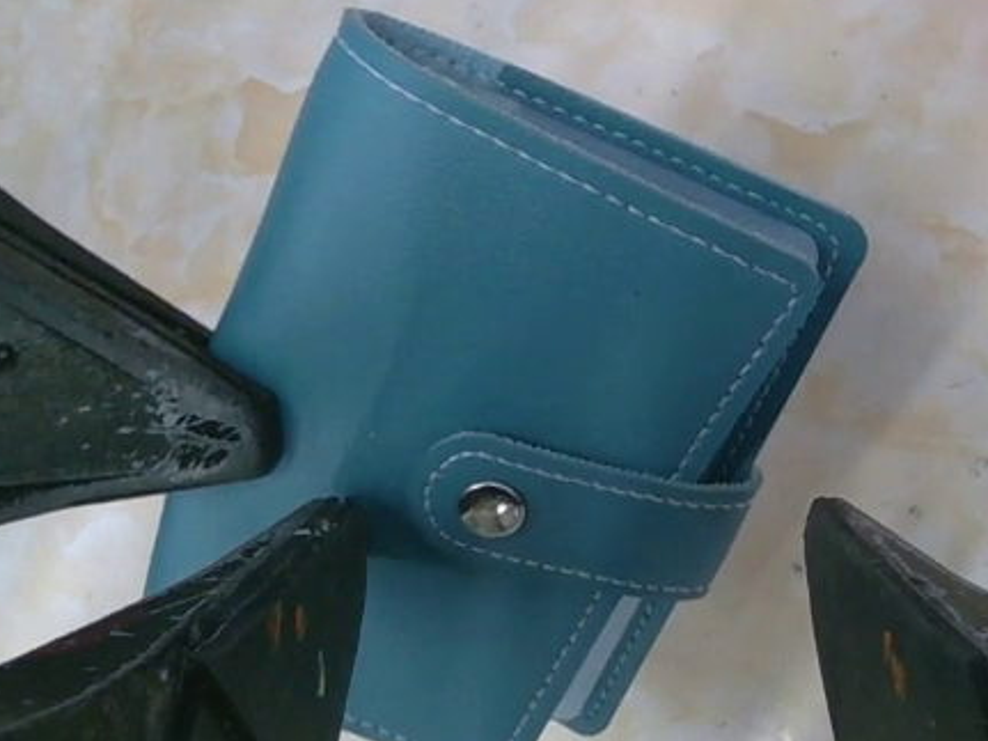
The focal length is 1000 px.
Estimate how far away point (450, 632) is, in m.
0.155
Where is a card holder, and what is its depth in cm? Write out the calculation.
Location: (535, 301)
Edges: (227, 303), (732, 533)
Apparent span = sqrt((732 - 227)^2 + (533 - 303)^2) = 555 px
Physical span ≈ 8.0 cm
Depth = focal length * physical span / apparent span = 1000 * 8.0 / 555 = 14.4 cm
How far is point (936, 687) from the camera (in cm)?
9.0
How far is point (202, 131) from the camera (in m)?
0.286
